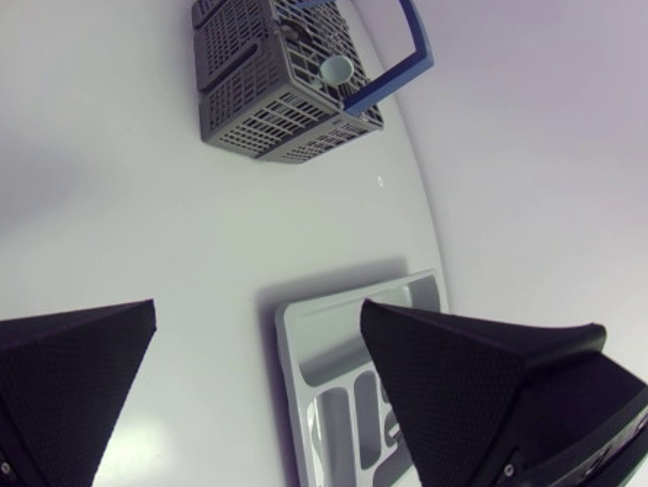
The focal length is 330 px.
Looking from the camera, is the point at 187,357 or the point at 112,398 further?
the point at 187,357

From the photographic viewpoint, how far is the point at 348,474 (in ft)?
1.016

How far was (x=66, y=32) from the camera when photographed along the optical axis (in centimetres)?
17.9

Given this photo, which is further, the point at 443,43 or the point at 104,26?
the point at 443,43

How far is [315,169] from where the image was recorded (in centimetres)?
42.5

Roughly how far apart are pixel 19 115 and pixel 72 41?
0.093 m

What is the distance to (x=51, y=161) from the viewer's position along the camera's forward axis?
0.555 ft

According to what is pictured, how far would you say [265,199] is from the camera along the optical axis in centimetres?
33.9

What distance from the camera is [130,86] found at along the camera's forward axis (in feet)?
0.757

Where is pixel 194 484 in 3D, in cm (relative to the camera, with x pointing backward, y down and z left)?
(-20.3, 20.1, 9.3)

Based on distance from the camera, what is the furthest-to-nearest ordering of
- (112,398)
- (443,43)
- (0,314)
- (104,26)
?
(443,43), (104,26), (0,314), (112,398)

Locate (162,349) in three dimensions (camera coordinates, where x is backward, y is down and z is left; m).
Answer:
(-0.216, 0.081, 0.117)

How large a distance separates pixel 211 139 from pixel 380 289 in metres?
0.253

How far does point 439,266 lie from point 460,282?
7.9 centimetres

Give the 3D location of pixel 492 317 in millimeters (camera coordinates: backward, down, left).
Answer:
(-720, 179, -417)

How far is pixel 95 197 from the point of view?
0.195m

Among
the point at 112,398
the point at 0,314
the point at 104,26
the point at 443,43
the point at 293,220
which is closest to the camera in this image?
the point at 112,398

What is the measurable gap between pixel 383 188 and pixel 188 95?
390 mm

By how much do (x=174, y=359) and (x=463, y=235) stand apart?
715mm

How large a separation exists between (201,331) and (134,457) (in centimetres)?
11.8

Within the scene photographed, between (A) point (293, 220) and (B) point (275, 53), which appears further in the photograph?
(A) point (293, 220)

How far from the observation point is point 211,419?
234 mm

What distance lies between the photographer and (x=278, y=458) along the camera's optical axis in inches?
10.93
